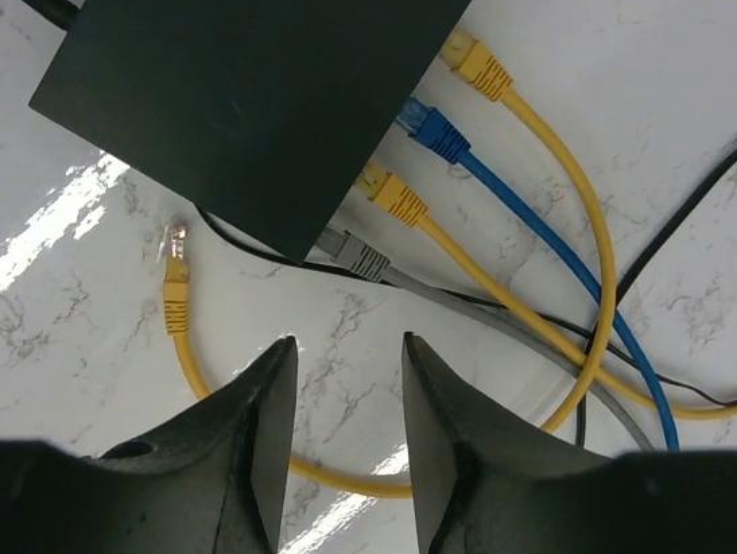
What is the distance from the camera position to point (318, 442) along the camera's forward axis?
248mm

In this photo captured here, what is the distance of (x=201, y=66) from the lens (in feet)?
0.525

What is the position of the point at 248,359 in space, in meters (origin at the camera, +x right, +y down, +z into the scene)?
(-0.052, 0.036, 0.228)

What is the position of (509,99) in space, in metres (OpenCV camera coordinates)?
(0.057, -0.072, 0.217)

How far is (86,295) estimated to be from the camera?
203 mm

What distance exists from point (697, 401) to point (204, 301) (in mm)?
277

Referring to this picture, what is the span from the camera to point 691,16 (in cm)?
23.6

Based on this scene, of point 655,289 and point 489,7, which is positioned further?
point 655,289

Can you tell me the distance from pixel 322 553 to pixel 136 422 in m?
0.119

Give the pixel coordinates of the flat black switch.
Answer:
[266, 81]

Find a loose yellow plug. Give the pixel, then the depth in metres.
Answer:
[177,285], 0.201 metres

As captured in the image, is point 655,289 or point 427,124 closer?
point 427,124

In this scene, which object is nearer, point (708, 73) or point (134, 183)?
point (134, 183)

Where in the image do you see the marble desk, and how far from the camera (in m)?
(37,351), 0.204 m

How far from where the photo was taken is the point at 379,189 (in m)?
0.207

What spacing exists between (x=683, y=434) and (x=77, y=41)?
349mm

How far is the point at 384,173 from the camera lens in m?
0.206

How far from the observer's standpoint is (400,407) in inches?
10.01

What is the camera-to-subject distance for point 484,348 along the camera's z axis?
25.7 centimetres

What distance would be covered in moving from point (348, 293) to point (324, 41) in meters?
0.104

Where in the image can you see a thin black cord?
(687,208)
